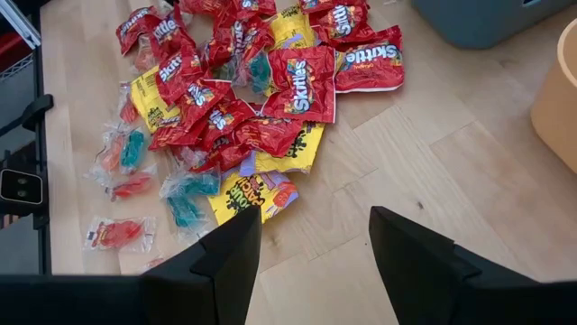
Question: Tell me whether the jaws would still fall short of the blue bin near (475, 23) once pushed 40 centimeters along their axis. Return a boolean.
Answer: false

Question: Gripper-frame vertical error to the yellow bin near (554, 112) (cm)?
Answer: 2.1 centimeters up

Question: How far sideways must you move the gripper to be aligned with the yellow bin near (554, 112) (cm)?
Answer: 16.7 centimeters to the right

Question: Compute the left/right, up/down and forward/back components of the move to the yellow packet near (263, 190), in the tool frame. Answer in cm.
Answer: 3.6 centimeters to the left, then 6.1 centimeters down, then 15.0 centimeters forward

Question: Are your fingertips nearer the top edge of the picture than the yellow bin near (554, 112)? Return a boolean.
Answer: false

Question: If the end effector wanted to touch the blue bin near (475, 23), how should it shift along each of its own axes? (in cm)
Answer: 13.9 centimeters to the right, then 8.1 centimeters up, then 16.6 centimeters forward

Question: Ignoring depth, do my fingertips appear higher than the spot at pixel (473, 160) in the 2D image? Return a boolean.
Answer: false

